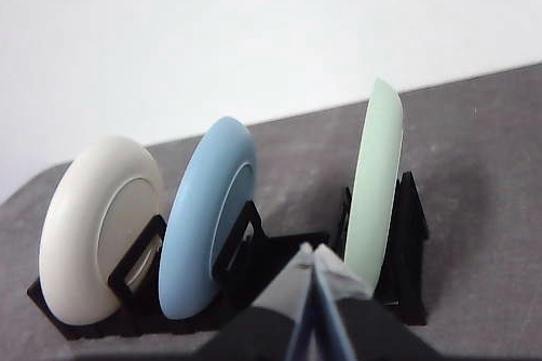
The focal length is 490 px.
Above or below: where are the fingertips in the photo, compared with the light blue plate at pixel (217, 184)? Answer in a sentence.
In the photo, the fingertips are below the light blue plate at pixel (217, 184).

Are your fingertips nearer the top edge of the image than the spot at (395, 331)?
Yes.

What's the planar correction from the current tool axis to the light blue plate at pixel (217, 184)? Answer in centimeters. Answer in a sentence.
It's 7.9 centimetres left and 8.6 centimetres down in the gripper's frame.

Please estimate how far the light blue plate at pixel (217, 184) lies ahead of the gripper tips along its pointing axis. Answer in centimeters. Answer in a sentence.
The light blue plate is 25.4 centimetres ahead.

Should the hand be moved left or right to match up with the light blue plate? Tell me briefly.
Hmm, left.

